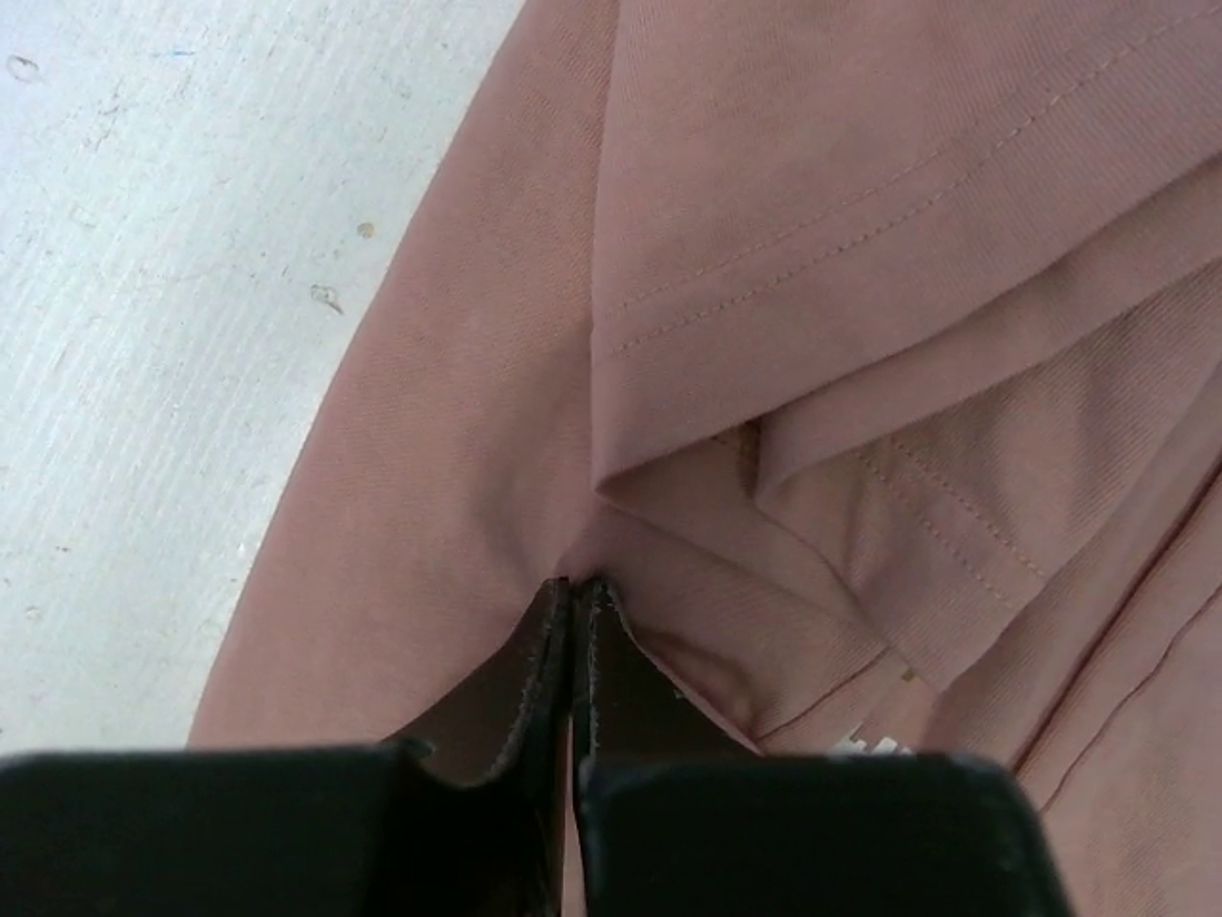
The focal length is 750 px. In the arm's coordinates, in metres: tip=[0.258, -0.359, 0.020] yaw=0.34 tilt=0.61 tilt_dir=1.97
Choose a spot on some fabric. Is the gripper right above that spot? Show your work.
Fabric: pixel (795, 316)
Where the gripper would land: (582, 587)
Offset right in the picture ≈ 0.036 m
Offset up in the picture ≈ 0.054 m
Picture right, in the arm's axes = (cos(yaw), sin(yaw)) = (cos(0.34), sin(0.34)) = (0.943, 0.333)
Picture up, in the arm's axes = (-sin(yaw), cos(yaw)) = (-0.333, 0.943)
Move = offset right × picture right + offset up × picture up = 0.036 × (0.943, 0.333) + 0.054 × (-0.333, 0.943) = (0.016, 0.063) m
Target = tip + move = (0.258, -0.359) + (0.016, 0.063) = (0.274, -0.296) m
Length of the move = √(0.016² + 0.063²) = 0.065 m
Lined up (within 0.02 m)? 0.065 ≥ 0.02, so no
